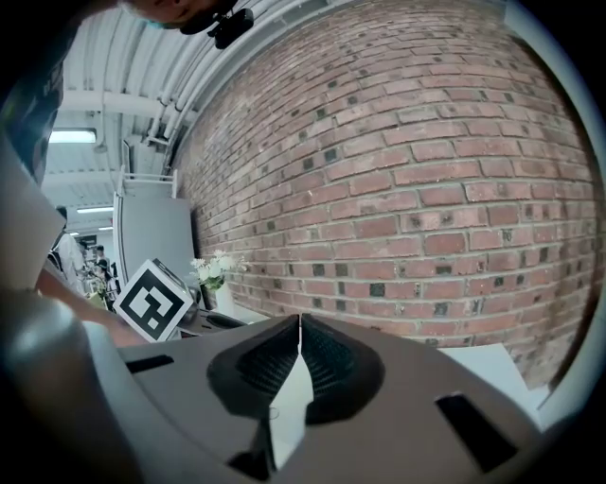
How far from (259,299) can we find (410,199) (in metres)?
0.68

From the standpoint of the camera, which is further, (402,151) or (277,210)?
(277,210)

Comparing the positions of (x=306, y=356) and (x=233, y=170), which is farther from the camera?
(x=233, y=170)

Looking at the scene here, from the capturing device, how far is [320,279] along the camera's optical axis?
0.45m

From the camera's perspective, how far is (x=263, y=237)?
1.875ft

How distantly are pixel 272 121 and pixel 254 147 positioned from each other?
0.14m

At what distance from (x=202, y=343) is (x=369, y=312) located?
429mm

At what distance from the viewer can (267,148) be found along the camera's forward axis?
51.8cm

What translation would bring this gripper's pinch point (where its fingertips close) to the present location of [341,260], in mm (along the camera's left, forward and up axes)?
(-121, 302, 5)

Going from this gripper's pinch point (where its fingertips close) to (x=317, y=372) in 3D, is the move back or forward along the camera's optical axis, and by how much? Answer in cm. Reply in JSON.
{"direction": "back", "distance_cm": 2.7}

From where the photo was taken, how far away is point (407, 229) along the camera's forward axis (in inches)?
12.00

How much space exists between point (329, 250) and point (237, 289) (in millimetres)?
591

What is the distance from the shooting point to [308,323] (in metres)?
0.09

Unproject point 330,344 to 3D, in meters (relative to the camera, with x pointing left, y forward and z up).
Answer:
(-0.016, 0.070, -0.057)

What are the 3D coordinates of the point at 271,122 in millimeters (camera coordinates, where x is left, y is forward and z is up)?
(132, 493, 518)

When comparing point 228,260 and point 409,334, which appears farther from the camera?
point 228,260

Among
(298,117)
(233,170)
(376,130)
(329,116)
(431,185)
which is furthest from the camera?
(233,170)

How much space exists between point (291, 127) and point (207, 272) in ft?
1.99

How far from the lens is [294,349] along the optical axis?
98 mm

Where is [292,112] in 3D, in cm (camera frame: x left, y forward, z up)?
(3.9, 43.6, 51.2)

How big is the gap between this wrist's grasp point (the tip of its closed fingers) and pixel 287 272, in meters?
0.42

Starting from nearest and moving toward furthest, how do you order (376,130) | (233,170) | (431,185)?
1. (431,185)
2. (376,130)
3. (233,170)

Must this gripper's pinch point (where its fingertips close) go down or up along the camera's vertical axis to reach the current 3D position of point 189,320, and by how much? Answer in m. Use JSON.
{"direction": "down", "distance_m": 0.035}

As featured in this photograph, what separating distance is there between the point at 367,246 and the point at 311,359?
33.4 centimetres

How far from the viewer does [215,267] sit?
0.46 metres

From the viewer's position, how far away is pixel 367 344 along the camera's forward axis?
0.06 m

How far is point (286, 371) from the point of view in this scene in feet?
0.28
